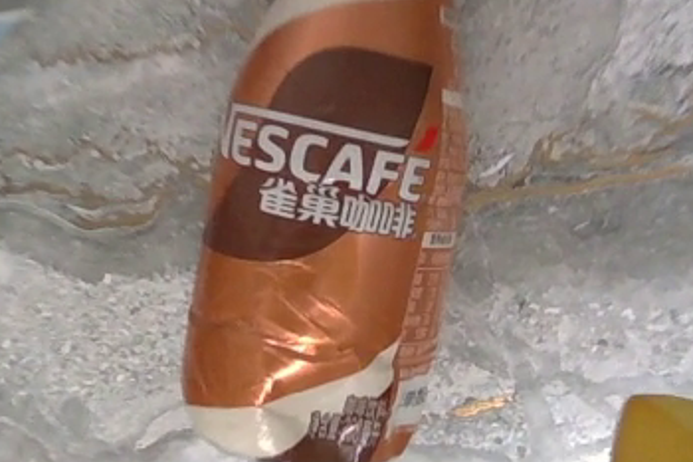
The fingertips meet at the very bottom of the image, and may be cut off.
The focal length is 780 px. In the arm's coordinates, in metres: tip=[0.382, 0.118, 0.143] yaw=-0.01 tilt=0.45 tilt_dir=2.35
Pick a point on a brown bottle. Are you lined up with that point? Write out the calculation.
Brown bottle: at (325, 209)
Going straight down, the gripper lands at: (383, 278)
Offset right in the picture: about -0.011 m
Offset up in the picture: about 0.015 m
Picture right, in the arm's axes = (cos(yaw), sin(yaw)) = (cos(-0.01), sin(-0.01)) = (1.000, -0.010)
Picture up, in the arm's axes = (-sin(yaw), cos(yaw)) = (0.010, 1.000)
Move = offset right * picture right + offset up * picture up = -0.011 * (1.000, -0.010) + 0.015 * (0.010, 1.000) = (-0.011, 0.015) m
Goal = tip + move = (0.382, 0.118) + (-0.011, 0.015) = (0.371, 0.133) m
Distance to move = sqrt((-0.011)^2 + 0.015^2) = 0.019 m
Lined up (within 0.02 m)? 0.019 < 0.02, so yes
